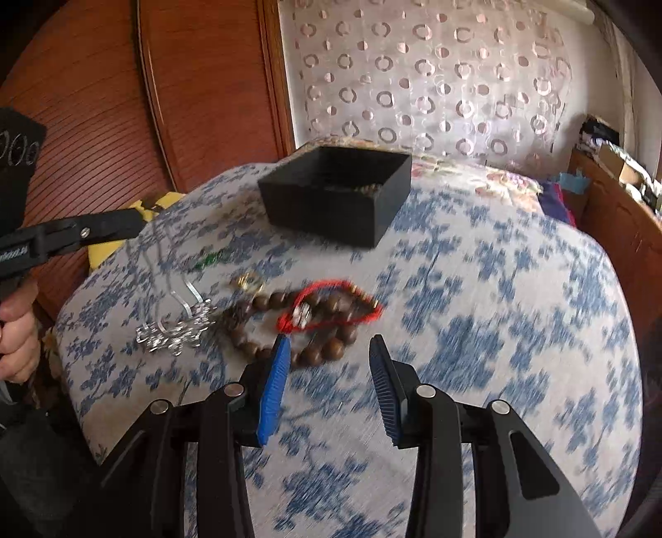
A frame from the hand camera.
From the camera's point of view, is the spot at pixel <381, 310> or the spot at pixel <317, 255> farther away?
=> I'd go with the spot at pixel <317, 255>.
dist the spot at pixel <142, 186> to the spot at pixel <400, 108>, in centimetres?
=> Close to 186.9 cm.
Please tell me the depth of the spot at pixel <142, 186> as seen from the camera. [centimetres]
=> 70.7 cm, roughly.
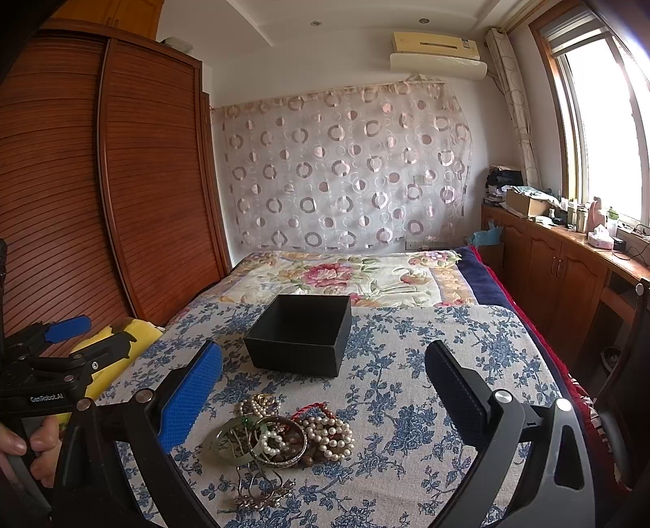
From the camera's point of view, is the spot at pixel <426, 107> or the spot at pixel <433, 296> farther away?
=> I'd go with the spot at pixel <426, 107>.
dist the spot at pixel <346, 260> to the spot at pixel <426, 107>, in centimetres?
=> Close to 154.8 cm.
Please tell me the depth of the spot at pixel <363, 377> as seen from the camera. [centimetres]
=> 30.6 cm, roughly.
